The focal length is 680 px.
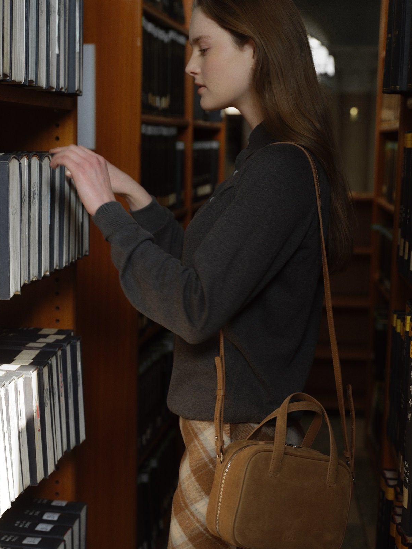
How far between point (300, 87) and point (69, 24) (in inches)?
19.5

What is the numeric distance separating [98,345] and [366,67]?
14.4 ft

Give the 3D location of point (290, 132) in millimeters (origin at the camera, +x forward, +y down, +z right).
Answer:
(1183, -245, 147)

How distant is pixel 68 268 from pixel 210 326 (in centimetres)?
56

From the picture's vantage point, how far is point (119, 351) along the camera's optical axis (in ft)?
6.93

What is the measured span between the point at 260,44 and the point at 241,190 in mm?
287

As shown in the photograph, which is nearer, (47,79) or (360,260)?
(47,79)

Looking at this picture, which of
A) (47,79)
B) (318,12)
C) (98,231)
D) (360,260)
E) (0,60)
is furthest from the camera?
(318,12)

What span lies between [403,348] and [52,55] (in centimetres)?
105

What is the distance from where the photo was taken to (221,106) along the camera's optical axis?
128 centimetres

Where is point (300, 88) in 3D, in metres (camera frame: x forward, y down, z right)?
(1.21, -0.33, 0.17)

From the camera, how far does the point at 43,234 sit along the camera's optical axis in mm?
1279

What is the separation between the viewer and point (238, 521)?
1059mm

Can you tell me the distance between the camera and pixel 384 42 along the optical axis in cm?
329

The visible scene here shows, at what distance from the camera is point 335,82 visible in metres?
5.75

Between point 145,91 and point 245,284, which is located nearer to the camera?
point 245,284

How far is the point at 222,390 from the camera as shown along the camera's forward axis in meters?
1.14

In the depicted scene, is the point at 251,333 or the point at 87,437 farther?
the point at 87,437

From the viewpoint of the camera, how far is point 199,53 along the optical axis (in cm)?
129

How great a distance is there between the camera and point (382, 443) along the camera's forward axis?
1932mm

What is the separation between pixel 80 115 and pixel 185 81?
1238 millimetres

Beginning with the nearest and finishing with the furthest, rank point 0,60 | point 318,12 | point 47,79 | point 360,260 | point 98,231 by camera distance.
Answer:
point 0,60
point 47,79
point 98,231
point 360,260
point 318,12

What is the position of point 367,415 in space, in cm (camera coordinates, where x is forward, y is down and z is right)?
(366, 76, 87)
